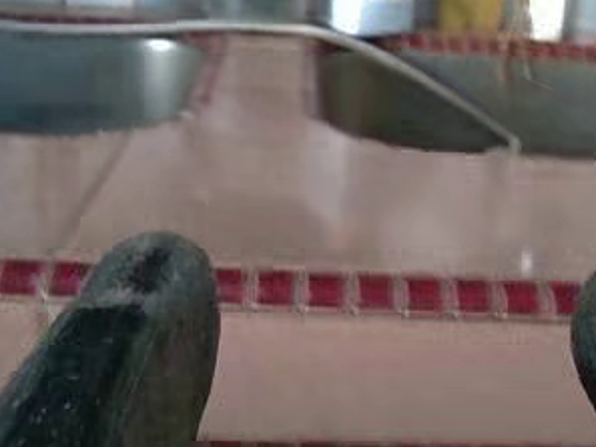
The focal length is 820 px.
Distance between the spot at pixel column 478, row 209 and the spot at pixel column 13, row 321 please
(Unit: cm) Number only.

22.6

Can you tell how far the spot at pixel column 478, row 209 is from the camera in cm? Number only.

40.7

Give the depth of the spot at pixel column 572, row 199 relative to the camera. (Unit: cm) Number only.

42.4

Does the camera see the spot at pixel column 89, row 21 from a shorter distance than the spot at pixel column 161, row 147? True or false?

false

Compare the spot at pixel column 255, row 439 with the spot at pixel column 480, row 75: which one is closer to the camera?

spot at pixel column 255, row 439

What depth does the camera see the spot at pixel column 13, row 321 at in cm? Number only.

32.4

